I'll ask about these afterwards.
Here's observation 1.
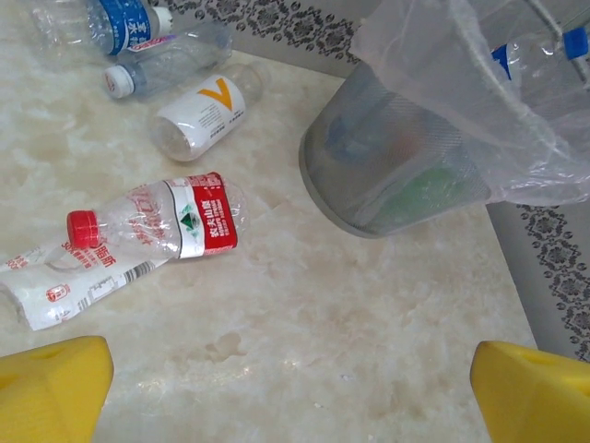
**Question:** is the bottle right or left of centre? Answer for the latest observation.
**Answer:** Left.

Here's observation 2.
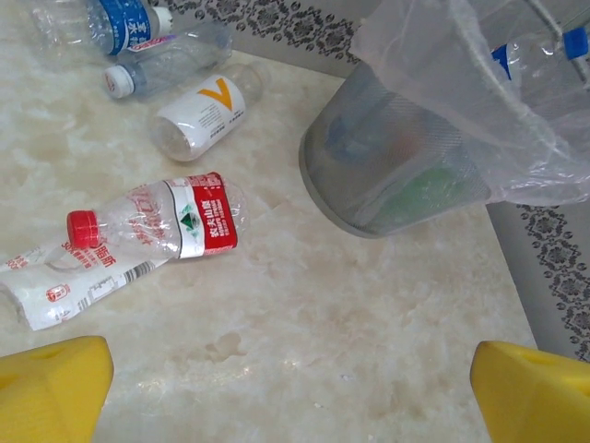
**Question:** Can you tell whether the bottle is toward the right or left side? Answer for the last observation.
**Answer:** Left.

